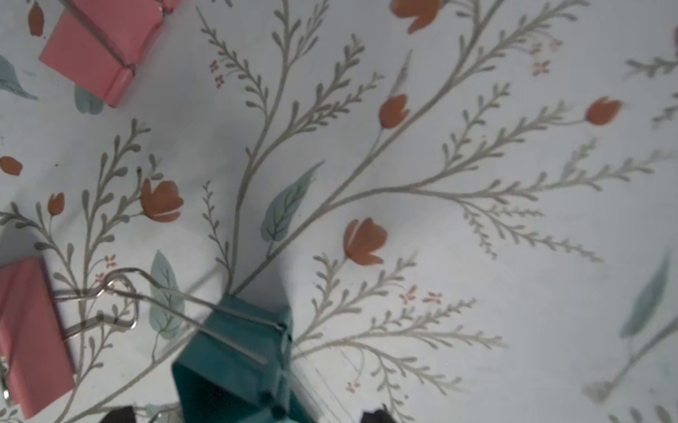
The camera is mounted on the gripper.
Relative to the camera, pixel (x=324, y=391) sits at a depth of 13.7 cm.
The real-world distance between pixel (x=193, y=199) and pixel (x=324, y=391) is approximately 8.1 cm.
Measured from the camera, pixel (x=193, y=199) is 12.7 cm away.
From the look of it, pixel (x=331, y=338) is 13.6 cm from the camera.
